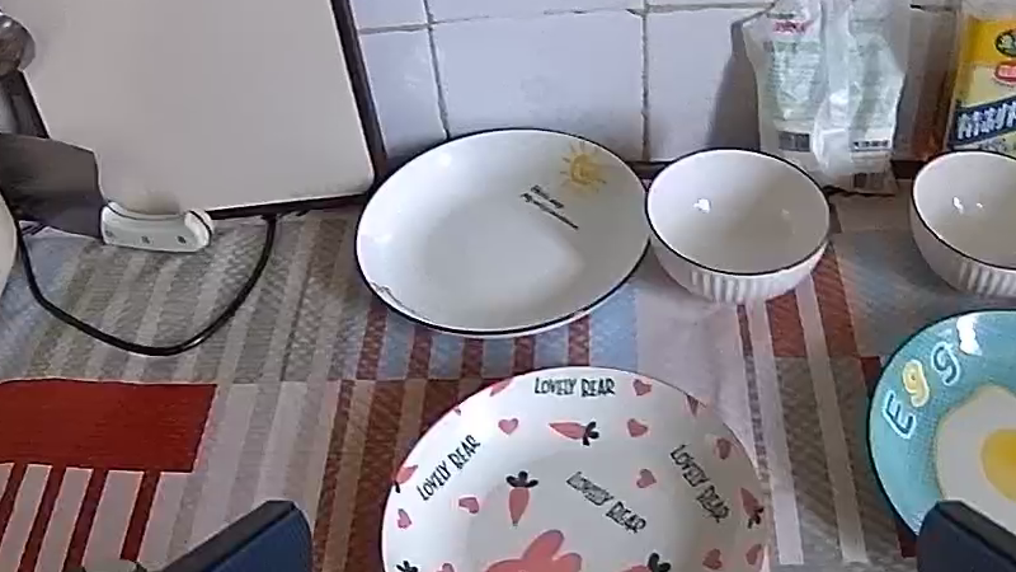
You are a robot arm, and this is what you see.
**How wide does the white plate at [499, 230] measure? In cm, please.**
Roughly 20.0 cm.

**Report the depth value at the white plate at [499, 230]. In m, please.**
Roughly 0.674 m.

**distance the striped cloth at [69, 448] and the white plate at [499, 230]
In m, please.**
0.341 m

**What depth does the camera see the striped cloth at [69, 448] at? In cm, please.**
Roughly 55.9 cm.

